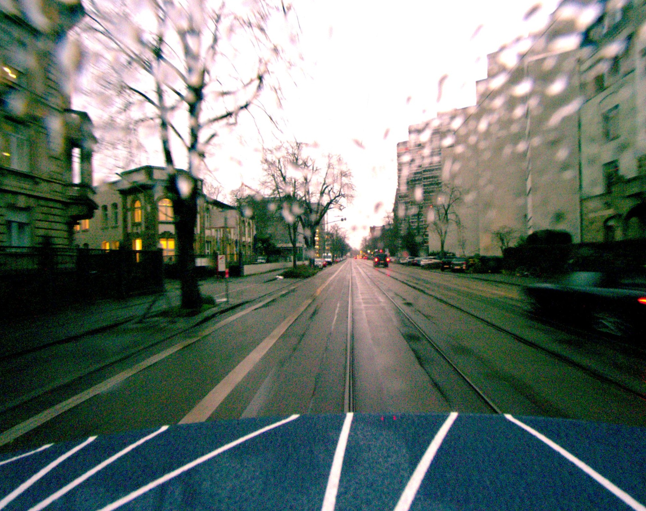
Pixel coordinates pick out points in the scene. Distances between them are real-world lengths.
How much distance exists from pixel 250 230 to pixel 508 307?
4244 centimetres

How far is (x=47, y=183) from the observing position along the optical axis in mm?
16528

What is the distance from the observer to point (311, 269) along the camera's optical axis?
107ft

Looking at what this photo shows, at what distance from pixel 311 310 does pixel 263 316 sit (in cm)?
147

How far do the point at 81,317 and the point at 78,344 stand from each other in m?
3.27

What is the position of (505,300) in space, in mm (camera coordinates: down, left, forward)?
(1615, -6525, 10343)

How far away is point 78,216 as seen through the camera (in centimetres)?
1766

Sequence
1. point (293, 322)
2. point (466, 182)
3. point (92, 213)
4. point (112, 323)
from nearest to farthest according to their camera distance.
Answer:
point (293, 322) < point (112, 323) < point (92, 213) < point (466, 182)

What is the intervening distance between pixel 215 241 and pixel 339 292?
24.2 metres

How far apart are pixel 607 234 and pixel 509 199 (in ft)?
54.5

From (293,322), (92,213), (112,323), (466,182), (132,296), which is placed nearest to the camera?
(293,322)

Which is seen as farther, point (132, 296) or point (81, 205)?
point (81, 205)

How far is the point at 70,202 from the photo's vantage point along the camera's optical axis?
57.0ft

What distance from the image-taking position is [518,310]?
335 inches

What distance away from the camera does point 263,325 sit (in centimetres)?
822

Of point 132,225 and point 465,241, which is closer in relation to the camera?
point 132,225

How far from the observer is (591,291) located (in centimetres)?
560

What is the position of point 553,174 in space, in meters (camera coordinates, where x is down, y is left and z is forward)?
(-7.45, -21.30, 26.52)

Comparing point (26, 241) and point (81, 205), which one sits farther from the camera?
point (81, 205)

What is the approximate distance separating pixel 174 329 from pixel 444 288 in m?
11.3

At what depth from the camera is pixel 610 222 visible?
18736mm

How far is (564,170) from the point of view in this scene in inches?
1026

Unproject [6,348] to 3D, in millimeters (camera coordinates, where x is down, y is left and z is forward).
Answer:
(1850, 6249, 6759)
